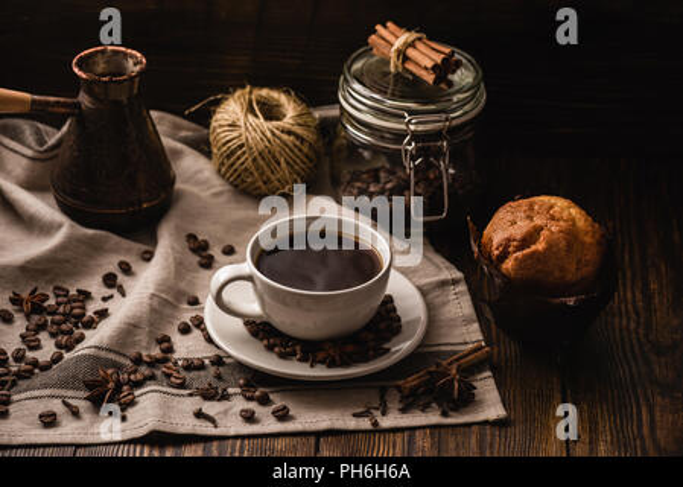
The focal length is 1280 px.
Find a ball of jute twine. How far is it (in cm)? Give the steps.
Position in the image: (263, 140)
Edges: (215, 113), (314, 168)
Size in the image = sqrt((314 - 215)^2 + (168 - 113)^2) = 113 px
Actual size ≈ 8.9 cm
Distance from the camera = focal length * actual size / size in the image = 1280 * 8.9 / 113 = 100.8 cm
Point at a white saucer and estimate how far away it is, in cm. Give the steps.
Position in the image: (320, 372)
Edges: (216, 343), (426, 327)
Size in the image = sqrt((426 - 216)^2 + (343 - 327)^2) = 211 px
Actual size ≈ 14.1 cm
Distance from the camera = focal length * actual size / size in the image = 1280 * 14.1 / 211 = 85.5 cm
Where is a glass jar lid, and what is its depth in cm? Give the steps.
Position in the image: (408, 95)
Edges: (339, 92), (486, 98)
Size in the image = sqrt((486 - 339)^2 + (98 - 92)^2) = 147 px
Actual size ≈ 10.9 cm
Distance from the camera = focal length * actual size / size in the image = 1280 * 10.9 / 147 = 94.9 cm
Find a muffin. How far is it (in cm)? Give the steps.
Position in the image: (545, 245)
Edges: (486, 229), (601, 262)
Size in the image = sqrt((601 - 486)^2 + (262 - 229)^2) = 120 px
Actual size ≈ 7.9 cm
Distance from the camera = focal length * actual size / size in the image = 1280 * 7.9 / 120 = 84.3 cm
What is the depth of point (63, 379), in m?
0.834
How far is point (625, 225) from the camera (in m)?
0.995
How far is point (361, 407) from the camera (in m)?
0.825
